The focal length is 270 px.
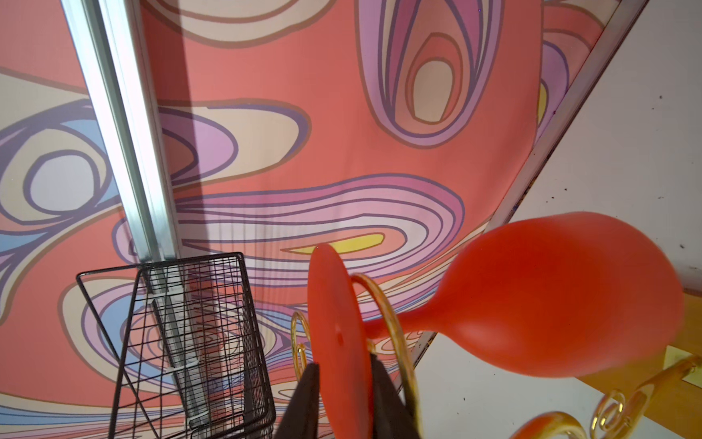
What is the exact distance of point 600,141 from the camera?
1.019 ft

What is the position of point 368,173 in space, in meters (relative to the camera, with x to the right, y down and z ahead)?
(0.020, -0.051, 0.326)

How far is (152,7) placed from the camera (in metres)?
0.179

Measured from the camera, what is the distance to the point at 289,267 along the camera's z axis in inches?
14.70

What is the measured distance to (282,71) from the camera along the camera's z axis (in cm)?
23.1

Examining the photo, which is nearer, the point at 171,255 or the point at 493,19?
the point at 171,255

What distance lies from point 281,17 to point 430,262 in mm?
399

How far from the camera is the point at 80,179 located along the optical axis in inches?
8.75

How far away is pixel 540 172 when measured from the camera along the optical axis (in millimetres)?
367

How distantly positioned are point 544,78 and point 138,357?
2.073 ft

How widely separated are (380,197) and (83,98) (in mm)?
294

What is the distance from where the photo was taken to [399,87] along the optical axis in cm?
27.7

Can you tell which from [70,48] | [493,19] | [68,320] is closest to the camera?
[70,48]

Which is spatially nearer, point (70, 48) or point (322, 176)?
point (70, 48)

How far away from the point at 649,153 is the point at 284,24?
359mm

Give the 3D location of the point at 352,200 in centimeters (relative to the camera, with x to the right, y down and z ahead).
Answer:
(0.1, -2.2, 34.2)

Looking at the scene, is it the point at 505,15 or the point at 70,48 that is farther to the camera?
the point at 505,15

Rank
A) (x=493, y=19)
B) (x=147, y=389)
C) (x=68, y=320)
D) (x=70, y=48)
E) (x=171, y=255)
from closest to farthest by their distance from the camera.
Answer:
(x=70, y=48)
(x=171, y=255)
(x=493, y=19)
(x=68, y=320)
(x=147, y=389)

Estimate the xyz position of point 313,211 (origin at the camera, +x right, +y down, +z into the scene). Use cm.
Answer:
(-4.8, -0.9, 33.1)

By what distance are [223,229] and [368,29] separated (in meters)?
0.239

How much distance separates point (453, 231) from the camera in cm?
44.9

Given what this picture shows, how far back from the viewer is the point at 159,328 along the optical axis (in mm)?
276

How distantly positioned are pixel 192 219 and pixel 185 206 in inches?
0.64
